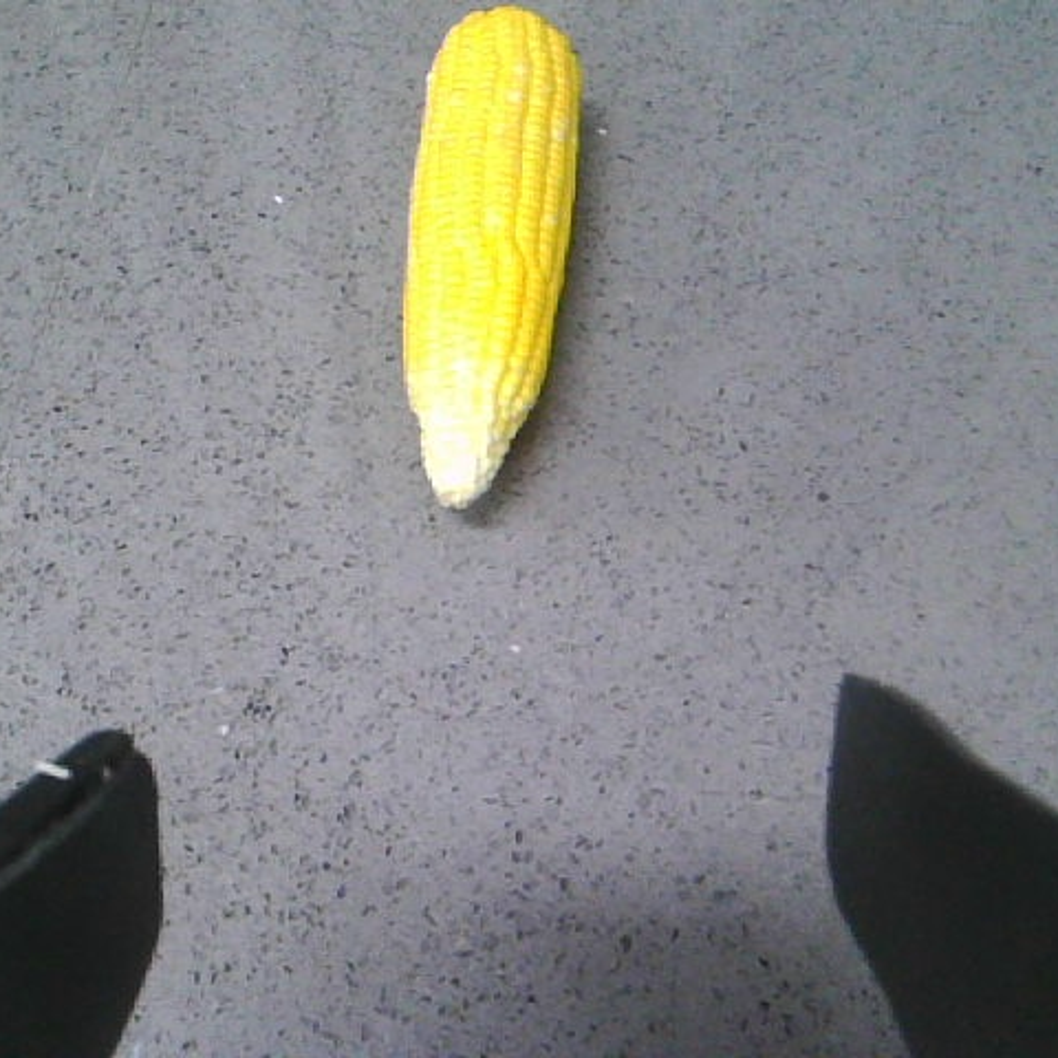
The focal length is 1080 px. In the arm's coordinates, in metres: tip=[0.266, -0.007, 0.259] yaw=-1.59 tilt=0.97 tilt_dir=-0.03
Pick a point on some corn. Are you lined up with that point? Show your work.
Corn: at (494, 175)
Where the gripper would land if it went straight down: (497, 1042)
Offset right in the image ≈ 0.003 m
Offset up in the image ≈ 0.223 m
Image right, in the arm's axes = (cos(yaw), sin(yaw)) = (cos(-1.59), sin(-1.59)) = (-0.019, -1.000)
Image up, in the arm's axes = (-sin(yaw), cos(yaw)) = (1.000, -0.019)
Move = offset right × image right + offset up × image up = 0.003 × (-0.019, -1.000) + 0.223 × (1.000, -0.019) = (0.223, -0.007) m
New position = tip + move = (0.266, -0.007) + (0.223, -0.007) = (0.489, -0.014) m
Length of the move = √(0.223² + (-0.007)²) = 0.223 m
Lined up (within 0.02 m)? 0.223 ≥ 0.02, so no
